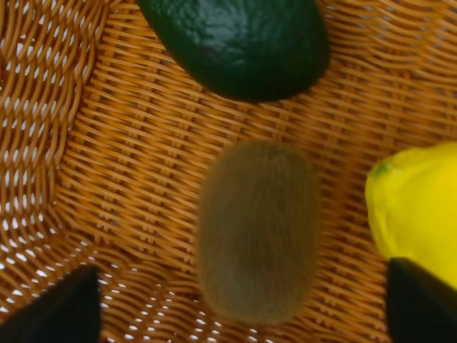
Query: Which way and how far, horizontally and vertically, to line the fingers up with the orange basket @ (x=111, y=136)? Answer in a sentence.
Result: Shift it 6.7 cm to the left and 0.4 cm up.
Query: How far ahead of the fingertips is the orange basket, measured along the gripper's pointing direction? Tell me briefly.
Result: Approx. 12.7 cm.
